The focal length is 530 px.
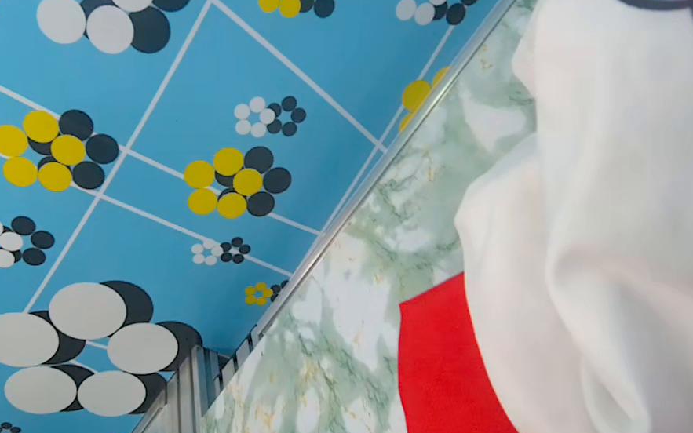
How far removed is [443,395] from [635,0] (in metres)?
0.21

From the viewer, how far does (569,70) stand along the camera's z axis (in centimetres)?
16.2

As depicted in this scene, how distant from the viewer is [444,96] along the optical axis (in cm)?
39.7

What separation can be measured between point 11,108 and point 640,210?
42.2 centimetres

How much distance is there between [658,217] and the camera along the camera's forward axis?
5.84 inches

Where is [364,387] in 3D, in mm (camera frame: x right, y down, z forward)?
(9, 105, 362)

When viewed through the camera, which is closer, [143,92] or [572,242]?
[572,242]

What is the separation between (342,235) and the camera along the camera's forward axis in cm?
43.5

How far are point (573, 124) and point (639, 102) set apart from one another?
0.02 m

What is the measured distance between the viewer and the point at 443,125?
387 mm

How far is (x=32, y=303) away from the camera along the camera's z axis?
0.49 meters

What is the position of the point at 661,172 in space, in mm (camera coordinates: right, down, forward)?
(77, -11, 148)

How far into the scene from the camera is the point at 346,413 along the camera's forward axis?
0.37m

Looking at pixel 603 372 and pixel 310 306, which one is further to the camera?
pixel 310 306

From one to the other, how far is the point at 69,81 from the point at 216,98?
0.396 ft

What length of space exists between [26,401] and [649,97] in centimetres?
65.2

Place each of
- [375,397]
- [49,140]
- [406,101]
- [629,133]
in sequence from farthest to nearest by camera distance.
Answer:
[406,101] → [49,140] → [375,397] → [629,133]

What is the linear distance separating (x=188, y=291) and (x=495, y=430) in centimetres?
35.7

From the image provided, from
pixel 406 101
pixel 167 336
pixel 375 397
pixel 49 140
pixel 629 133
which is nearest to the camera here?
pixel 629 133

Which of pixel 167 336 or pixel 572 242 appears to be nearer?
pixel 572 242

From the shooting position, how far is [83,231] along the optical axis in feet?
1.53

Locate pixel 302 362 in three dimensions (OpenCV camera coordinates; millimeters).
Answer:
(-38, 110, 431)

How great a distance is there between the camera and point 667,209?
0.484 feet
